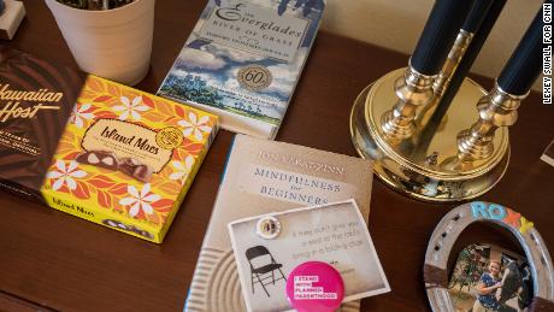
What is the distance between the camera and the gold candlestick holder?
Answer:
Estimated at 90.3 centimeters.
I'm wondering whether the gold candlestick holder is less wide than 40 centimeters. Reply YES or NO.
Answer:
YES
